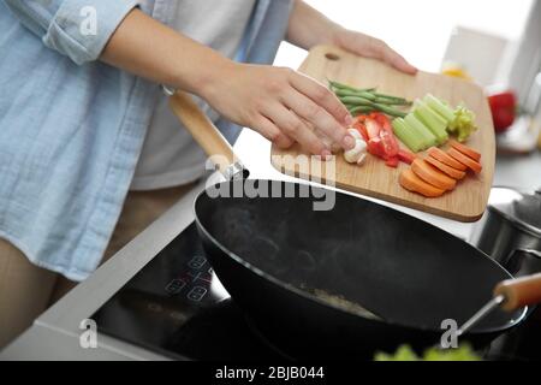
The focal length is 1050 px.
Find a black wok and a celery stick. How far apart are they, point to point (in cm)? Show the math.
Black wok: pixel (339, 266), depth ≈ 96.0 cm
Celery stick: pixel (432, 122), depth ≈ 111.2 cm
Difference in the image plane ≈ 17.9 cm
Depth difference = 111.2 - 96.0 = 15.2 cm
Total distance = sqrt(difference in the image plane^2 + depth difference^2) = sqrt(17.9^2 + 15.2^2) = 23.5 cm
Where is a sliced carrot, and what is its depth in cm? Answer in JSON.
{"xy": [418, 184], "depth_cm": 101.6}
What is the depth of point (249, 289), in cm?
81.2
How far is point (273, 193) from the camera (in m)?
0.952
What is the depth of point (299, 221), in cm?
96.4
